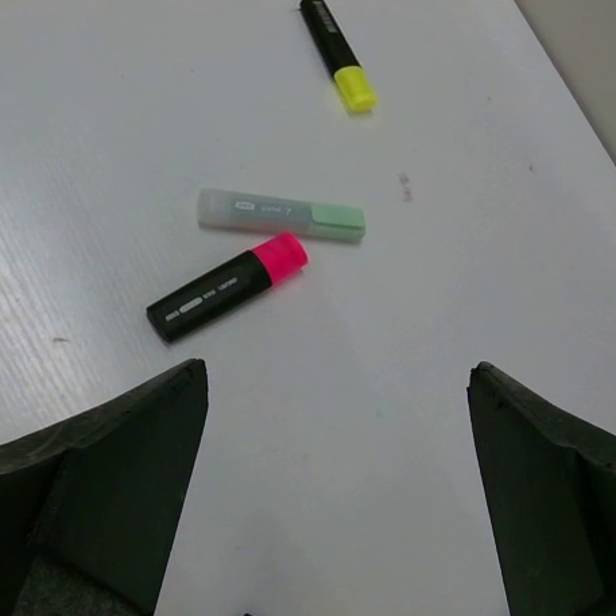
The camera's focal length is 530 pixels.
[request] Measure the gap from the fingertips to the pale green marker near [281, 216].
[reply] 21.9 cm.
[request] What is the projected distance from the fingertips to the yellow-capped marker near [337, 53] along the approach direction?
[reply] 34.6 cm.
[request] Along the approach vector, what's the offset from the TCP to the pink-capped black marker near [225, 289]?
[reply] 12.7 cm.
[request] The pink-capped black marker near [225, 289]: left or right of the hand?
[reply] Left.
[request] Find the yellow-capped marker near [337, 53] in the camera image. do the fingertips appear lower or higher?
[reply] Lower.
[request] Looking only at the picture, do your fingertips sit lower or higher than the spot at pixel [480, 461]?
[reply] Higher.
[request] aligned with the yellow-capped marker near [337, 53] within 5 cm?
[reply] No.
